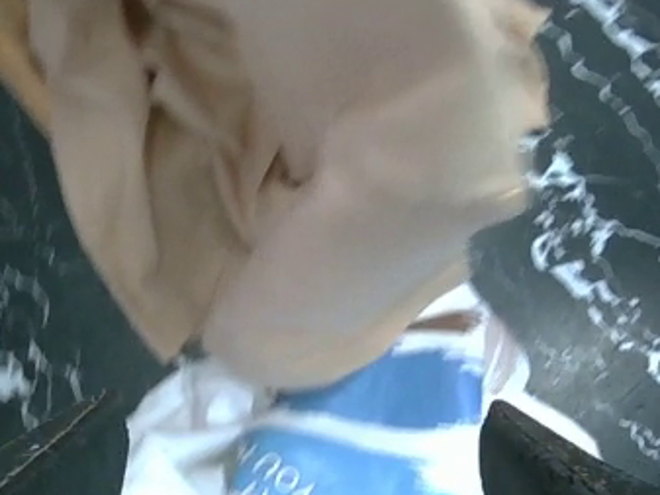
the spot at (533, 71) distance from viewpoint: 19.3 inches.
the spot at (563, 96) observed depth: 19.9 inches.
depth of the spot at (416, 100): 5.4 inches.
